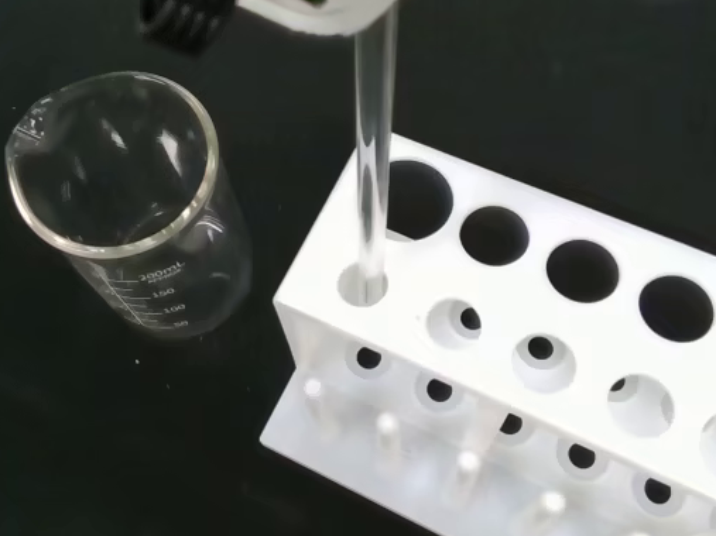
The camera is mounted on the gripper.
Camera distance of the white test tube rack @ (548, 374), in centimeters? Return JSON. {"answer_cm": 27.7}
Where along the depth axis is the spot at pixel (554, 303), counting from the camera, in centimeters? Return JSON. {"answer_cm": 26.5}
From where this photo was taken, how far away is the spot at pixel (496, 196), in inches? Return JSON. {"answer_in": 11.0}
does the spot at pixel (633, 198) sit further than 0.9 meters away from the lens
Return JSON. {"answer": false}
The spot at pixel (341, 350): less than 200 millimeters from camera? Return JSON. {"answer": false}
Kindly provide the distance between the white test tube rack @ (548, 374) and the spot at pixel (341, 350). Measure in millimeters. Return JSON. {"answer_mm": 94}
